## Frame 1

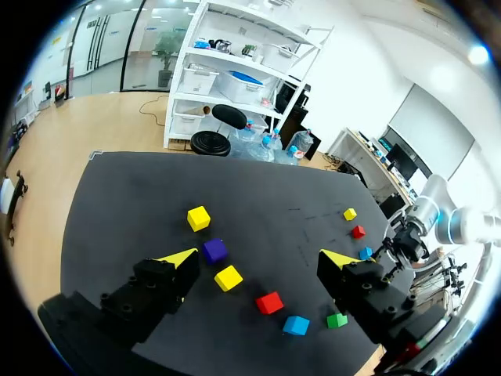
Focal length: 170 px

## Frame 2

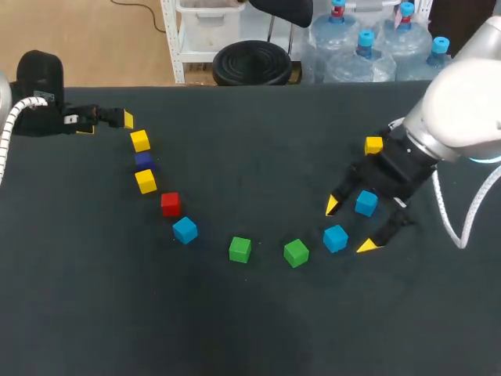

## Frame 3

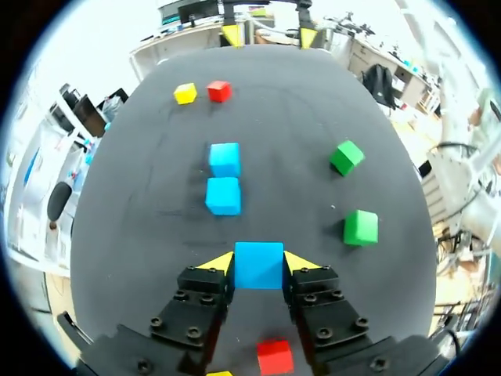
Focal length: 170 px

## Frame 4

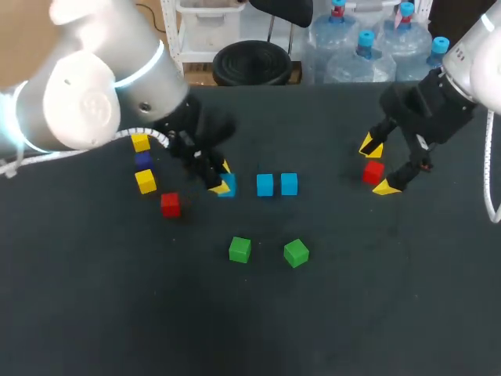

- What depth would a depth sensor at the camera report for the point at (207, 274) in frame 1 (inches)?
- It's roughly 9.3 inches from the lens.
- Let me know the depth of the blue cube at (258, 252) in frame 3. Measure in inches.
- Maybe 3.9 inches.
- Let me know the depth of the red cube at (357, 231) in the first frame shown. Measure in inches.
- About 17.5 inches.
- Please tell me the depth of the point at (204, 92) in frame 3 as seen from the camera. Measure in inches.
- I'd say 11.2 inches.
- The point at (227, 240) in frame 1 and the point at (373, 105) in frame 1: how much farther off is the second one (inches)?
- I'd say 75.4 inches.
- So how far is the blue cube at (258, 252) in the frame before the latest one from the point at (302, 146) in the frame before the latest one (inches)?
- approx 6.7 inches
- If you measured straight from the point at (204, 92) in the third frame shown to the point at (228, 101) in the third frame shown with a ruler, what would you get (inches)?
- 2.8 inches or so.
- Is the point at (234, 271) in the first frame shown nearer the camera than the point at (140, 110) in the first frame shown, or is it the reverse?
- Pretty sure it's the point at (234, 271) in the first frame shown.
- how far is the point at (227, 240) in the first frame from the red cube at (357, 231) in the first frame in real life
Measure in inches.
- ~16.0 inches
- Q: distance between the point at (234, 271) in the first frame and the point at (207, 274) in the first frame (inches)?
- Just about 1.8 inches.
